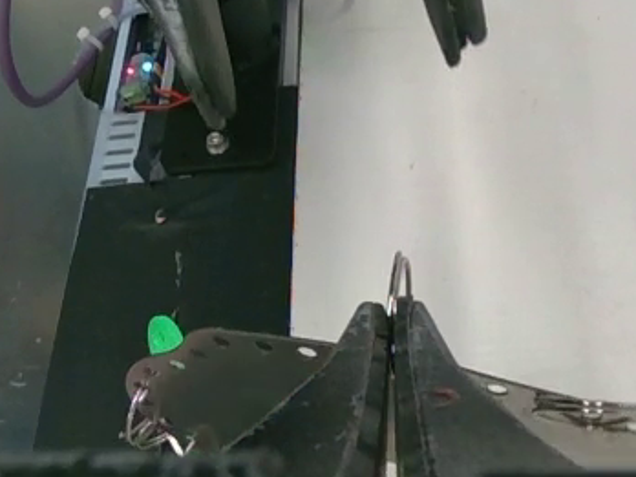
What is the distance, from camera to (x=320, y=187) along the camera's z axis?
1.503 ft

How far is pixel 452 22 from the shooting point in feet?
0.427

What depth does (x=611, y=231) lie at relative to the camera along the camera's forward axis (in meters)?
0.410

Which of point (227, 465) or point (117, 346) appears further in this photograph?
point (117, 346)

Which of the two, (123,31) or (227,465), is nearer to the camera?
(227,465)

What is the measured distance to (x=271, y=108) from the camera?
19.32 inches

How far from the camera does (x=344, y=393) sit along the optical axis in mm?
98

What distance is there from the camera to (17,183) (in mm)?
498

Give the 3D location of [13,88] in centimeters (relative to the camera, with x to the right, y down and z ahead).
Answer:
(-19.6, -9.8, 53.4)

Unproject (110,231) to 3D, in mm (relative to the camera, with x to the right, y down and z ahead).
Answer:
(-117, -4, 466)

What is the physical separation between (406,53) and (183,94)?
143 millimetres

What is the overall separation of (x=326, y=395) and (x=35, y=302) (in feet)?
1.266

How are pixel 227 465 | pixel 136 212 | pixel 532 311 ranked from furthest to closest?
pixel 136 212, pixel 532 311, pixel 227 465

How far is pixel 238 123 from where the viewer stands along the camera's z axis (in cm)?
48.9

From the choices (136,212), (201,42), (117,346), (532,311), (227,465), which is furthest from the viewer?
(136,212)

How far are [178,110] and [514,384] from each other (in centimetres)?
27.2

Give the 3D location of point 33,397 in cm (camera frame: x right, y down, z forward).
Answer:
(-14.4, 8.1, 42.1)

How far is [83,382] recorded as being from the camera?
0.420 metres

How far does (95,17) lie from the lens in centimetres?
56.8

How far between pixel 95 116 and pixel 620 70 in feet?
1.082

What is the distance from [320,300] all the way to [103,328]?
0.384 ft

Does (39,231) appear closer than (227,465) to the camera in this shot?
No
